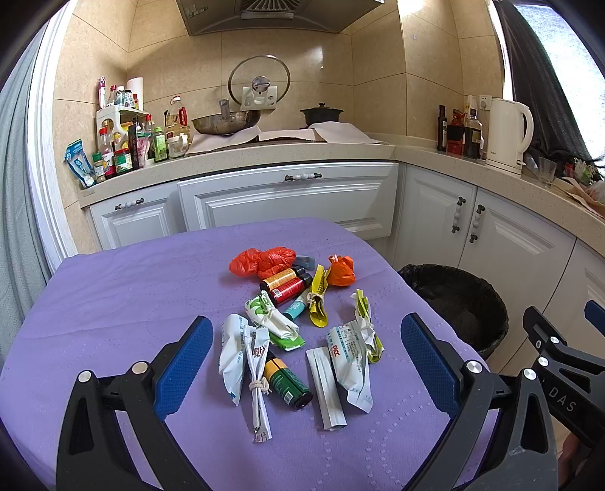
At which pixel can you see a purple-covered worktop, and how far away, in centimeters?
(114, 302), 28.9 centimeters

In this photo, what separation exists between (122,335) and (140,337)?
0.036 metres

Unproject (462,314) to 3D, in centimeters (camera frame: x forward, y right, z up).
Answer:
(46.1, 38.4, -14.9)

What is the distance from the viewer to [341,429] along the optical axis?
155 millimetres

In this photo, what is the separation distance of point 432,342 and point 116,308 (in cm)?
41.6

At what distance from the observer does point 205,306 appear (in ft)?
0.977

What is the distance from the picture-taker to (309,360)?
0.220 metres

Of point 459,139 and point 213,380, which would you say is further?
point 459,139

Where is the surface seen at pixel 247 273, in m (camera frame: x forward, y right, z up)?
(0.334, -0.086, -0.029)

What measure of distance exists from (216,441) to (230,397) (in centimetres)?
5.0

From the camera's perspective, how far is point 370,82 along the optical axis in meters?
0.973

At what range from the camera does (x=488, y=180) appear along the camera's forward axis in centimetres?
45.2

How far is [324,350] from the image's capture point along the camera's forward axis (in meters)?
0.231

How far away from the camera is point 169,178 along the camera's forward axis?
61.4 cm

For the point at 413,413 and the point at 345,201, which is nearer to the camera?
the point at 413,413

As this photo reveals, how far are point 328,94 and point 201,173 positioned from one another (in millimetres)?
961

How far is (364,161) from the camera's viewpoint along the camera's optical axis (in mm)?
776

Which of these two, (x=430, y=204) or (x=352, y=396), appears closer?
(x=352, y=396)
